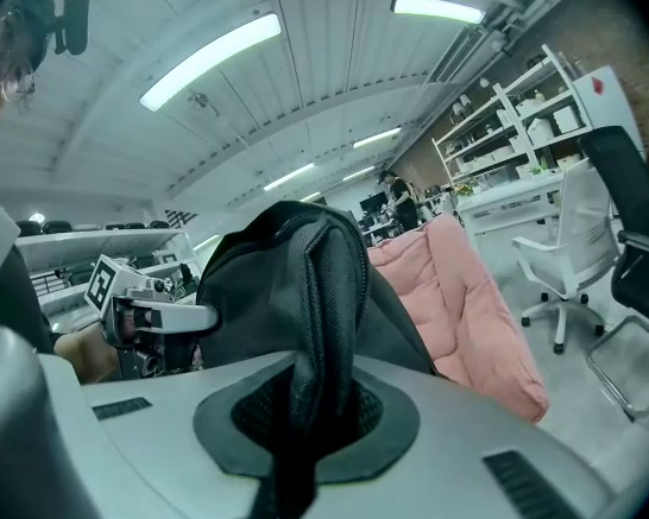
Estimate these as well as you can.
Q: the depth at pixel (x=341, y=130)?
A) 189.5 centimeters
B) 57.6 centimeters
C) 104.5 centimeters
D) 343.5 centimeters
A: D
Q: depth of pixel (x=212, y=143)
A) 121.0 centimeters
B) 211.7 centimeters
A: B
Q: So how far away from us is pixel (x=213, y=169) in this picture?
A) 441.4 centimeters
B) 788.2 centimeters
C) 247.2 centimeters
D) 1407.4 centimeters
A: C
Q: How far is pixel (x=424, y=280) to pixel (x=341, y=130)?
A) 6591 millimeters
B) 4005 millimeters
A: B
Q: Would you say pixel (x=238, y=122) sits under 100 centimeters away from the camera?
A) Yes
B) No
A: B
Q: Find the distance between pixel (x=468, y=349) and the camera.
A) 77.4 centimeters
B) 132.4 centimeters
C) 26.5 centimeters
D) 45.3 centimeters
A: D
